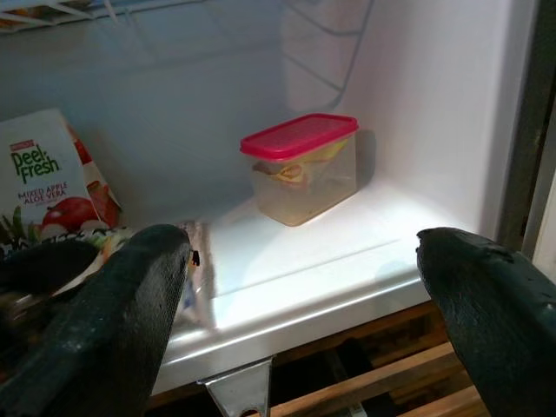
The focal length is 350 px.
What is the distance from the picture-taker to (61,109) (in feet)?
1.026

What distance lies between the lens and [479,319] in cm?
7.5

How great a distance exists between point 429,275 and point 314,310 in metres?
0.141

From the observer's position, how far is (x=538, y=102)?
0.173m

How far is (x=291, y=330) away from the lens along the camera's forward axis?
8.79 inches

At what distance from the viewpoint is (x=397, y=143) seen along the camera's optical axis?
281mm

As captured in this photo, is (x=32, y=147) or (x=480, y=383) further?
(x=32, y=147)

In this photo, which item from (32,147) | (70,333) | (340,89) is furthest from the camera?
(340,89)

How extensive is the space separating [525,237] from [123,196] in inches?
13.27

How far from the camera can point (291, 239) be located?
275 millimetres

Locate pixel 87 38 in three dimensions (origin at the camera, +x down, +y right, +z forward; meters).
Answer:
(-0.145, -0.166, 0.307)

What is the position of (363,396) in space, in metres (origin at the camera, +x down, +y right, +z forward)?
(0.113, 0.051, 0.205)

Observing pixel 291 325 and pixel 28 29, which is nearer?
pixel 291 325

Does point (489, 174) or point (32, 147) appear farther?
point (32, 147)

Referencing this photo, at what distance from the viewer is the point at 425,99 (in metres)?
0.233

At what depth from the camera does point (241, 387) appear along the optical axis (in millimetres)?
213

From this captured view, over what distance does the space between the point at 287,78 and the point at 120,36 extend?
160 mm

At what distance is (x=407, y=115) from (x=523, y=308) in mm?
220

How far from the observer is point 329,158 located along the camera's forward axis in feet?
1.029

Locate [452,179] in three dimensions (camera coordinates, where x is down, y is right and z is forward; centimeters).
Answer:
(-1.6, 11.6, 23.0)

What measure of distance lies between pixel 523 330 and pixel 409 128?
0.723ft

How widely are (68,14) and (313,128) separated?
0.223 m

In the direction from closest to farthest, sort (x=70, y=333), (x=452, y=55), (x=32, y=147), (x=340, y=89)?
1. (x=70, y=333)
2. (x=452, y=55)
3. (x=32, y=147)
4. (x=340, y=89)
